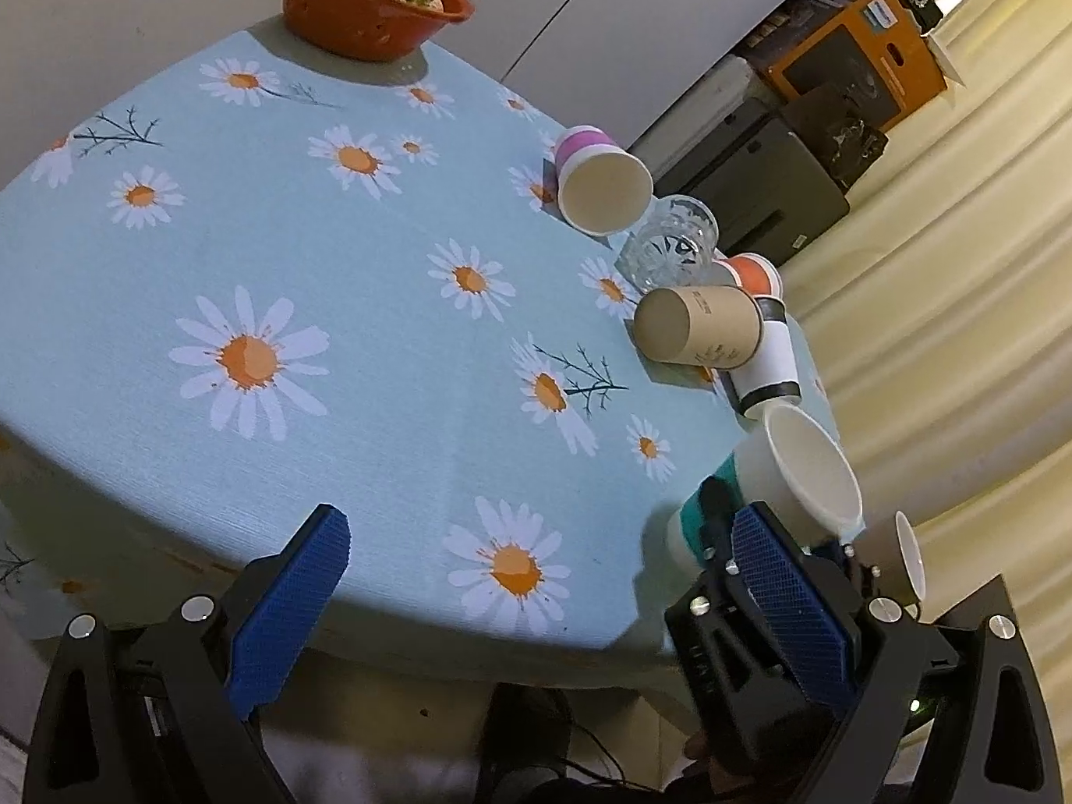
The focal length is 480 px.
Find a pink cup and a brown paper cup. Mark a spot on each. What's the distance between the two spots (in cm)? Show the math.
Pink cup: pixel (604, 182), depth ≈ 34.6 cm
Brown paper cup: pixel (712, 327), depth ≈ 31.5 cm
Gap across the image ≈ 13.3 cm
Depth gap = 34.6 − 31.5 = 3.1 cm
Straight-line distance = √(gap across the image² + depth gap²) = √(13.3² + 3.1²) = 13.7 cm
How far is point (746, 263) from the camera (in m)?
0.442
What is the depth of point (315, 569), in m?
0.090
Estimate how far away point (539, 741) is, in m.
0.465
